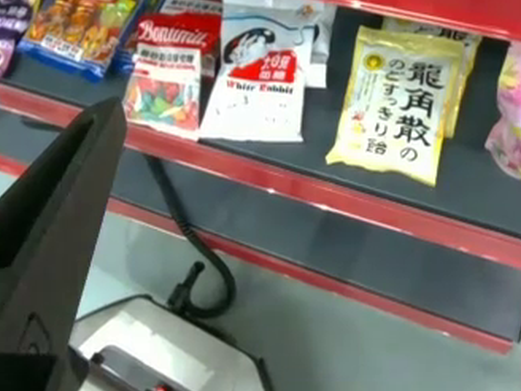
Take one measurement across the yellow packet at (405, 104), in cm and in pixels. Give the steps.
Actual span ≈ 12.3 cm
Endpoints: (348, 90), (445, 115)
Apparent span = √((445 − 348)² + (115 − 90)²) = 100 px
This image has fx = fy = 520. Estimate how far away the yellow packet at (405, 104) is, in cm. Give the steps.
Depth = focal length × actual span ÷ apparent span = 520 × 12.3 ÷ 100 = 64.0 cm
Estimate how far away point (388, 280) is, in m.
0.983
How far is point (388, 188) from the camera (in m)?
0.622
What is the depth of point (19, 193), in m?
0.092
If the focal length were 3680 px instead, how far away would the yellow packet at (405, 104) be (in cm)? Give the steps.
Depth = focal length × actual span ÷ apparent span = 3680 × 12.3 ÷ 100 = 452.6 cm
